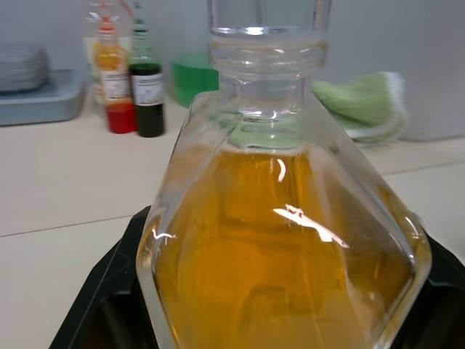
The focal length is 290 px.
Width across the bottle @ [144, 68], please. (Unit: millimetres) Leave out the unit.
34
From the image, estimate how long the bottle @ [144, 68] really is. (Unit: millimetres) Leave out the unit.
131
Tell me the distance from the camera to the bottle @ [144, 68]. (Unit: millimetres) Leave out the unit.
319
